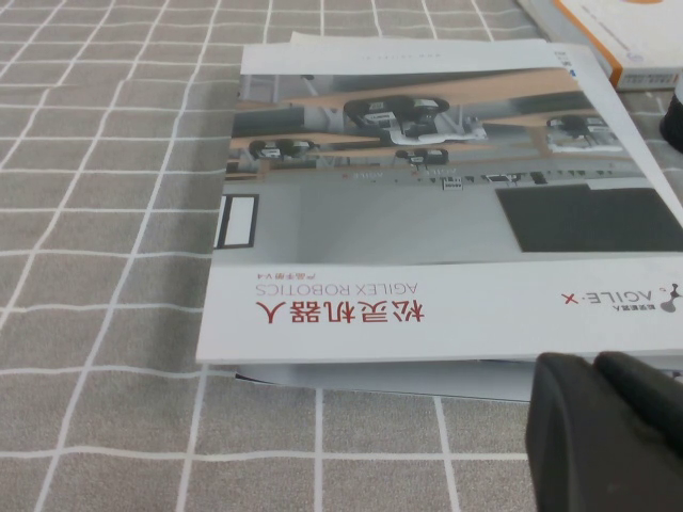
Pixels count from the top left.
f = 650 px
1. Give the pixel coordinates of a brochure.
(427, 213)
2. Which lies at a shorter distance from the camera: pixel (233, 58) or pixel (580, 307)? Reply in plain English.
pixel (580, 307)
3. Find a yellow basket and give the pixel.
I don't see any yellow basket in this image.
4. camera to pixel (663, 75) distance pls
Round it. Reply in plain English.
Estimated at 44cm.
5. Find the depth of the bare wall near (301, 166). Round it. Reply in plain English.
This photo doesn't show any bare wall.
